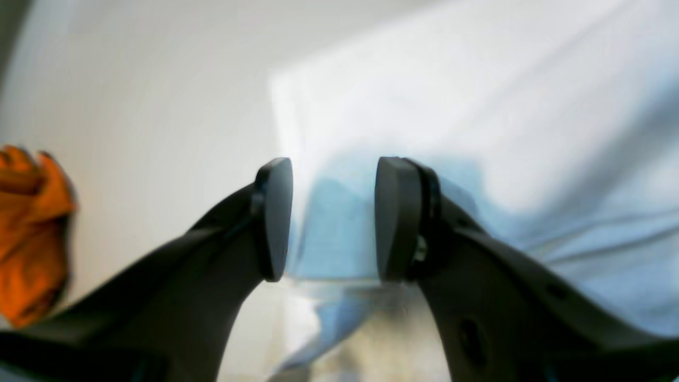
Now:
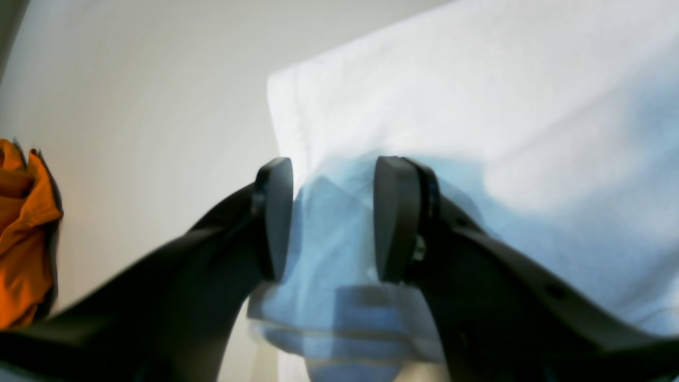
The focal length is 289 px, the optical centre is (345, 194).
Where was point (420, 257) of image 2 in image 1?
on the gripper
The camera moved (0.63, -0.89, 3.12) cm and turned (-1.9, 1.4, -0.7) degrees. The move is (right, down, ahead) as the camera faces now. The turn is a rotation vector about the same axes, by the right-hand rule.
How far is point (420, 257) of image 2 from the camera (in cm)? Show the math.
Match in image 1: it moves with the camera, so can't triangulate
Depth by eye ≈ 8.5 cm
